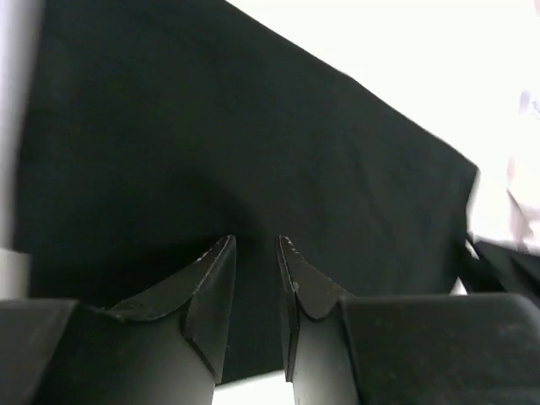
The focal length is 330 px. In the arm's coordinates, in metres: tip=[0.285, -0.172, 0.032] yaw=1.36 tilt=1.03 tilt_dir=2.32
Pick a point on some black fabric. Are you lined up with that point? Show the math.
Black fabric: at (182, 128)
Where the gripper would land if lowered vertically: (232, 239)
Error right in the picture ≈ -0.026 m
Error up in the picture ≈ 0.051 m
Picture right, in the arm's axes = (cos(yaw), sin(yaw)) = (cos(1.36), sin(1.36)) = (0.209, 0.978)
Picture up, in the arm's axes = (-sin(yaw), cos(yaw)) = (-0.978, 0.209)
Move = error right * picture right + error up * picture up = -0.026 * (0.209, 0.978) + 0.051 * (-0.978, 0.209) = (-0.055, -0.015) m
New position = tip + move = (0.285, -0.172) + (-0.055, -0.015) = (0.230, -0.187) m
Distance to move = sqrt((-0.055)^2 + (-0.015)^2) = 0.057 m
Lined up (within 0.02 m)? 0.057 >= 0.02, so no
